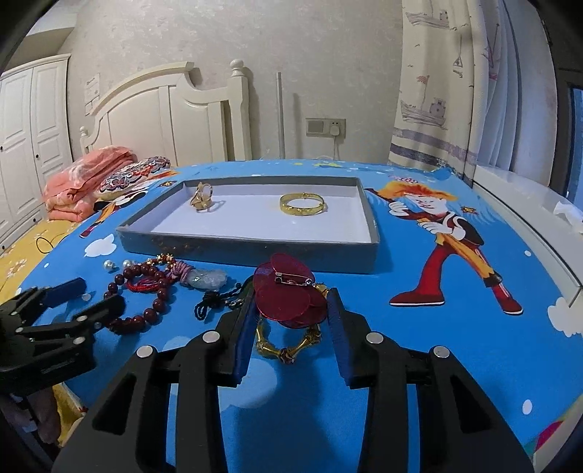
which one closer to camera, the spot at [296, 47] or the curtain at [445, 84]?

The curtain at [445, 84] is nearer the lens.

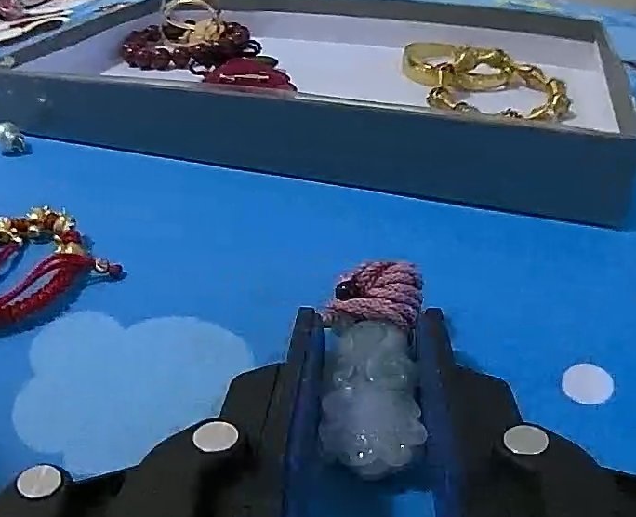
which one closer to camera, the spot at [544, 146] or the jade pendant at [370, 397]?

The jade pendant at [370, 397] is nearer the lens.

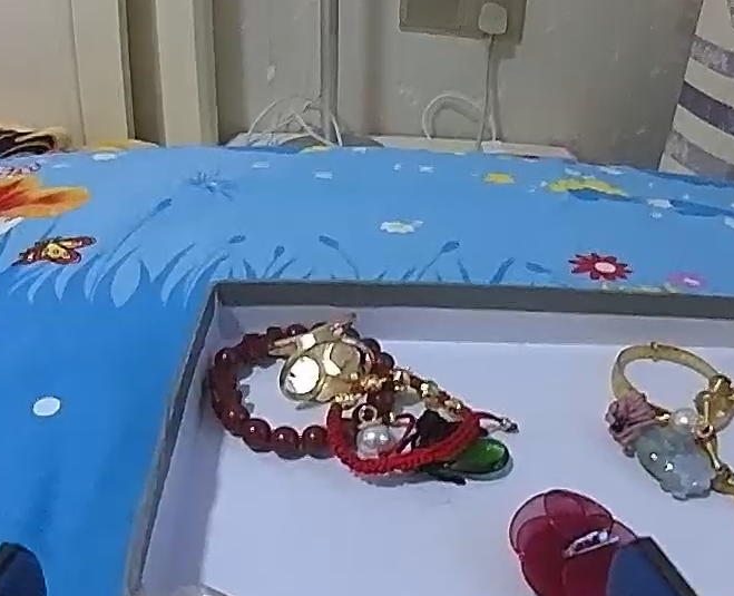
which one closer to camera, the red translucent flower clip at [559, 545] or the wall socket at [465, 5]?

The red translucent flower clip is nearer the lens.

